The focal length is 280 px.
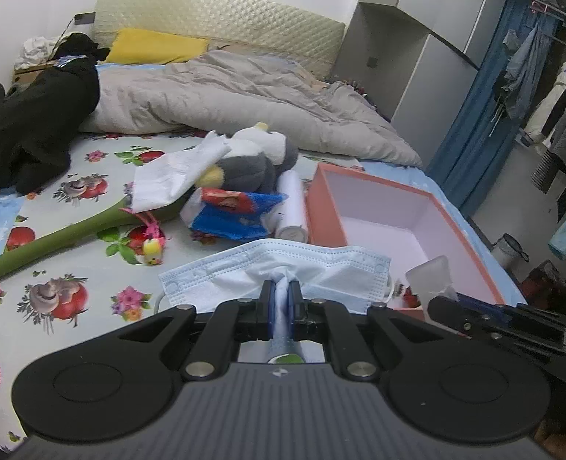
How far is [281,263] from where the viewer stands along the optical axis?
16.6cm

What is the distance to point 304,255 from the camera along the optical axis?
17.5cm

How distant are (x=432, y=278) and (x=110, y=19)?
2129 mm

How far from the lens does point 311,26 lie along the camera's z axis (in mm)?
1571

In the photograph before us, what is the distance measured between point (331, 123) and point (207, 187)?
2.309ft

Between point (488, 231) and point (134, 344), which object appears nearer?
point (134, 344)

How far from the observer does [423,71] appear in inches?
62.17

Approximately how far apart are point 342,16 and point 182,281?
2.279m

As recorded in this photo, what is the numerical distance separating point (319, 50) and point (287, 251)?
2.054 meters

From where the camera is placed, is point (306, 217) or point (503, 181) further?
point (503, 181)

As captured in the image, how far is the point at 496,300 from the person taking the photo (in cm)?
36.1

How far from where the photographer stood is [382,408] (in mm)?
45

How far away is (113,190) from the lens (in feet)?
1.519

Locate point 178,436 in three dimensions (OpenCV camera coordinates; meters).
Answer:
(-0.019, 0.038, 0.037)

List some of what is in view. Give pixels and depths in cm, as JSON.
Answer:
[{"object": "blue face mask", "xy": [282, 267], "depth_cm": 16.6}]

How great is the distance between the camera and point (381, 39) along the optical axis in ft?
5.704

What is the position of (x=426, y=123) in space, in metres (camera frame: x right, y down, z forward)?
(1.207, -0.884, 1.951)

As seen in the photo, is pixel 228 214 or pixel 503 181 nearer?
pixel 228 214
